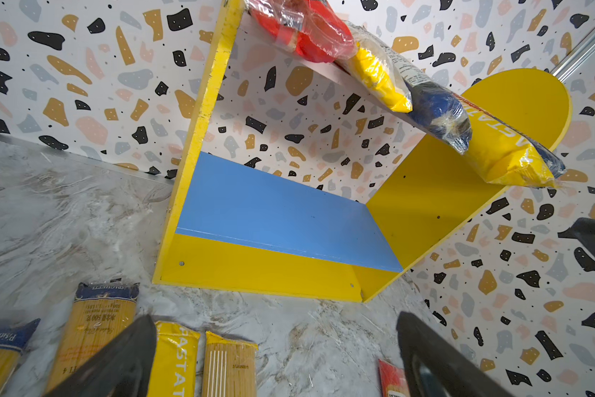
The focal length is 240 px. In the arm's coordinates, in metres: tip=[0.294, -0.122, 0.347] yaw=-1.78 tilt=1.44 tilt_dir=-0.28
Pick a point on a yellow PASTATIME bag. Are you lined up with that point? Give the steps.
Yellow PASTATIME bag: at (174, 367)
Spot straight below the gripper: below the picture
Error right in the picture ≈ -0.001 m
Error up in the picture ≈ 0.093 m
Picture right, in the arm's axes = (cos(yaw), sin(yaw)) = (cos(-1.78), sin(-1.78)) = (-0.208, -0.978)
Picture up, in the arm's axes = (-sin(yaw), cos(yaw)) = (0.978, -0.208)
Move = error right × picture right + error up × picture up = -0.001 × (-0.208, -0.978) + 0.093 × (0.978, -0.208) = (0.091, -0.018) m
Target = tip + move = (0.294, -0.122) + (0.091, -0.018) = (0.385, -0.140) m
Length of the move = √(0.091² + (-0.018)²) = 0.093 m
Lined up (within 0.02 m)? 0.093 ≥ 0.02, so no
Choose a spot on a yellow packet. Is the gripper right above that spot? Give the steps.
Yellow packet: at (229, 357)
Spot straight below the gripper: below the picture
Error right in the picture ≈ 0.073 m
Error up in the picture ≈ 0.118 m
Picture right, in the arm's axes = (cos(yaw), sin(yaw)) = (cos(-1.78), sin(-1.78)) = (-0.208, -0.978)
Picture up, in the arm's axes = (-sin(yaw), cos(yaw)) = (0.978, -0.208)
Move = error right × picture right + error up × picture up = 0.073 × (-0.208, -0.978) + 0.118 × (0.978, -0.208) = (0.100, -0.096) m
Target = tip + move = (0.294, -0.122) + (0.100, -0.096) = (0.394, -0.218) m
Length of the move = √(0.100² + (-0.096)²) = 0.139 m
Lined up (within 0.02 m)? 0.139 ≥ 0.02, so no
